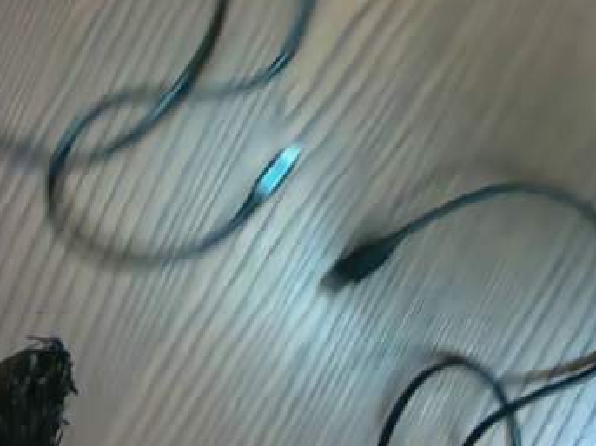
Moving straight along its axis, the tool tip reaches the level of the silvery plug at (277, 170) after 201 millimeters.
The distance separating the black plug at (355, 269) from the fingertips is 202 millimeters.
The sideways correction needed to align the end effector with the silvery plug at (277, 170) is 40 millimeters to the left.
